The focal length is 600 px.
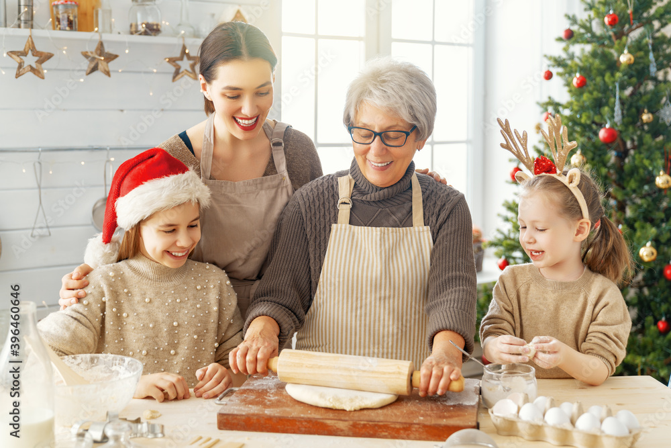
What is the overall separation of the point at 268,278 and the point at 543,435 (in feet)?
2.49

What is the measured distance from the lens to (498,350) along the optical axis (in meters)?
1.36

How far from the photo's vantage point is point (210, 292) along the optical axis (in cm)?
162

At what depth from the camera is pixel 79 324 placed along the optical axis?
1466 mm

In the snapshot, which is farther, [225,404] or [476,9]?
[476,9]

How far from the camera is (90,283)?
1.53 metres

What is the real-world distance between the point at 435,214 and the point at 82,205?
184cm

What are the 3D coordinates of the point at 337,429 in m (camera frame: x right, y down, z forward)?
(0.00, 0.37, 1.09)

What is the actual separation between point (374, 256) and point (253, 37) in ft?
2.26

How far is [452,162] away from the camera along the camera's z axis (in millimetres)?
3848

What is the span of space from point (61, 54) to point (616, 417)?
250 cm

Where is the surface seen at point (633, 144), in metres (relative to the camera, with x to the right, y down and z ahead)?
(1.38, -0.37, 2.76)

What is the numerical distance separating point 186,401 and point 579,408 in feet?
2.55

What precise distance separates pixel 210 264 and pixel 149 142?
1.35 m

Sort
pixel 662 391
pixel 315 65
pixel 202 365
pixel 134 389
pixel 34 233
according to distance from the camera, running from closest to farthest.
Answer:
pixel 134 389 < pixel 662 391 < pixel 202 365 < pixel 34 233 < pixel 315 65

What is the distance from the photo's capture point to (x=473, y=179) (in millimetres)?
3871

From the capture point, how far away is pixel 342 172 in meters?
1.65

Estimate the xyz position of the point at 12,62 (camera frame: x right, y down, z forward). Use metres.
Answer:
(-1.37, -0.68, 2.52)

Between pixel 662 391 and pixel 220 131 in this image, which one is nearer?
pixel 662 391

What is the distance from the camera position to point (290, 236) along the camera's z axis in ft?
5.19

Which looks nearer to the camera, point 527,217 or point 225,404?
point 225,404

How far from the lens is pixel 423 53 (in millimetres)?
3646

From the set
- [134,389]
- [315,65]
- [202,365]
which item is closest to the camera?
[134,389]
